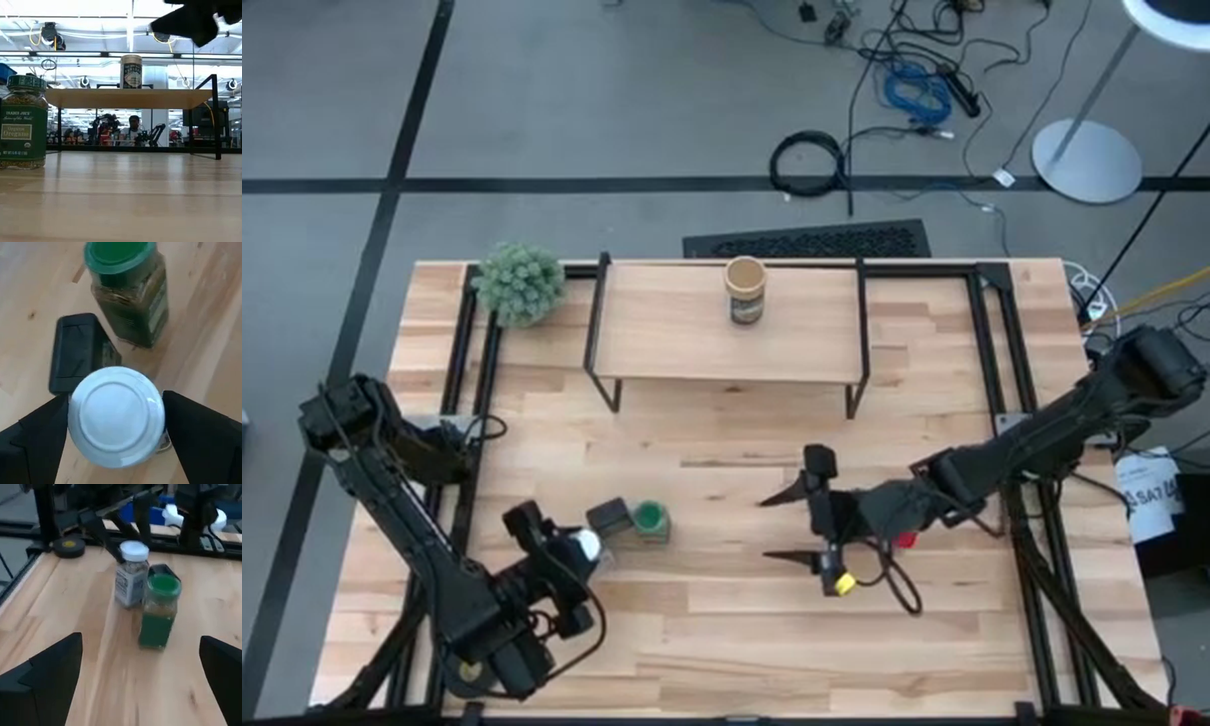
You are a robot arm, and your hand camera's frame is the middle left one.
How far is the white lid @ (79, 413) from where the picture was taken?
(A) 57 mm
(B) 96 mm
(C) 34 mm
(B)
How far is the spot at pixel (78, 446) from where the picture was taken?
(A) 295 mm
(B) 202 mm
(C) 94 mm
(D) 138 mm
(C)
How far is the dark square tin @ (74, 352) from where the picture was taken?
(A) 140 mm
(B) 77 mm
(A)
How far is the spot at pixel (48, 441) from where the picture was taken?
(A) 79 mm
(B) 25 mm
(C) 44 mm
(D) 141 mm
(A)
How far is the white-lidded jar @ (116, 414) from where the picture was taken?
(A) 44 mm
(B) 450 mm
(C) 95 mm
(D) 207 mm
(C)
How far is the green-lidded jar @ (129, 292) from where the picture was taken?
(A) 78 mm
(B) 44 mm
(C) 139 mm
(C)
